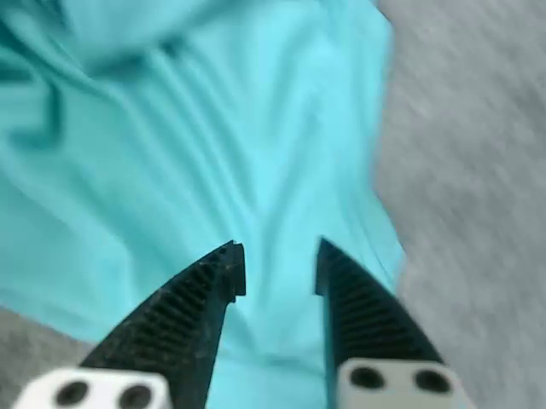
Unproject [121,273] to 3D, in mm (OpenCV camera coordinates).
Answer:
(-78, 40, 207)

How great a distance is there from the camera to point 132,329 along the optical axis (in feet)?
0.295

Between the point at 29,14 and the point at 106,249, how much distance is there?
119mm

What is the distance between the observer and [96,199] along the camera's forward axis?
20.1 cm

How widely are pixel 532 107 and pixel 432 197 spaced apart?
69mm

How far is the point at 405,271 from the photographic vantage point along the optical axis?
217 millimetres

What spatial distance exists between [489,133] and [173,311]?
0.189 meters

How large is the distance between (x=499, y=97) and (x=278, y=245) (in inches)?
5.50

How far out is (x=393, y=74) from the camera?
0.653 ft

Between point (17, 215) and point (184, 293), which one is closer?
point (184, 293)

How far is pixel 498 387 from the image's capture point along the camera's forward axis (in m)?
0.232

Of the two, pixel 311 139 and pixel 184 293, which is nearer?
pixel 184 293

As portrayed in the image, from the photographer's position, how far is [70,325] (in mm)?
212

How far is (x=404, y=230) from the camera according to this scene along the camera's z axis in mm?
213

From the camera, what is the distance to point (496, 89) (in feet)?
0.664

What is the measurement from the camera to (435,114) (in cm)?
20.4

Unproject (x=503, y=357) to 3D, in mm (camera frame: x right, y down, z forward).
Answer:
(139, 94, 229)

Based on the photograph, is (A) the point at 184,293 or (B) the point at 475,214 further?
(B) the point at 475,214

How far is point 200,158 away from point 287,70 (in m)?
0.063

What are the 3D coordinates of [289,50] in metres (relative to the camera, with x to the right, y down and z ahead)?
(0.011, -0.074, 0.194)

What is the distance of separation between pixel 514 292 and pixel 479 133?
9.4 centimetres
